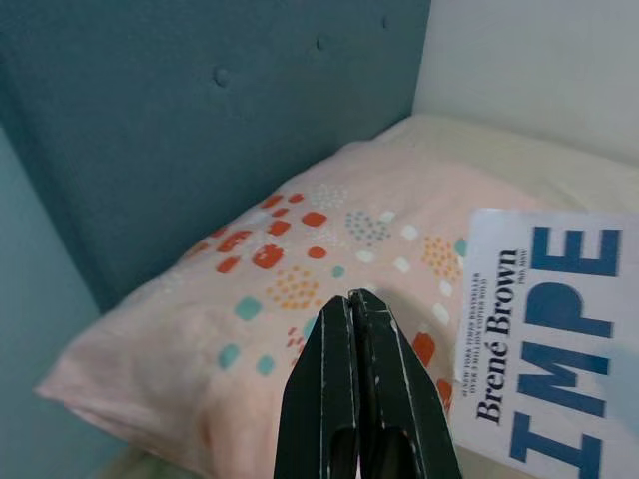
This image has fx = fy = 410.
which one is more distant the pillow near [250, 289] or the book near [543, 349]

The pillow is the more distant one.

